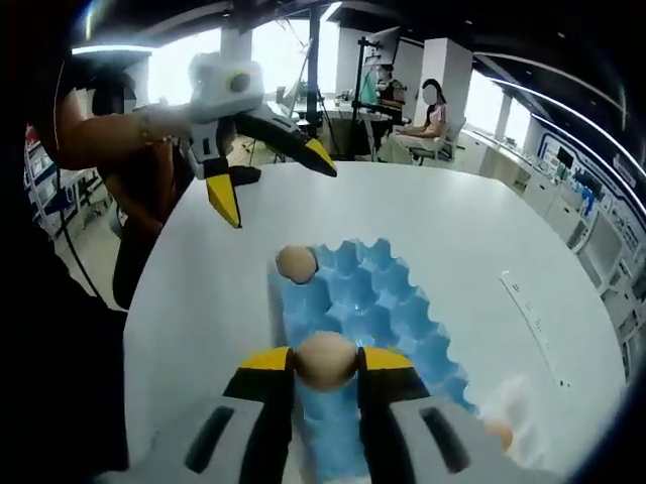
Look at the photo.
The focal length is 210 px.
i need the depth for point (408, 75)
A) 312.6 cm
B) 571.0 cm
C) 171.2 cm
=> A
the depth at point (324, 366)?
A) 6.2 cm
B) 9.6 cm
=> B
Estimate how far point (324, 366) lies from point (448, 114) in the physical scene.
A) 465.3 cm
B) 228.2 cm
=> B
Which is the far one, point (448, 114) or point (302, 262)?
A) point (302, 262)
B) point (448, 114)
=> B
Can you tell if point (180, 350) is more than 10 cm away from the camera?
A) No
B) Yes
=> B
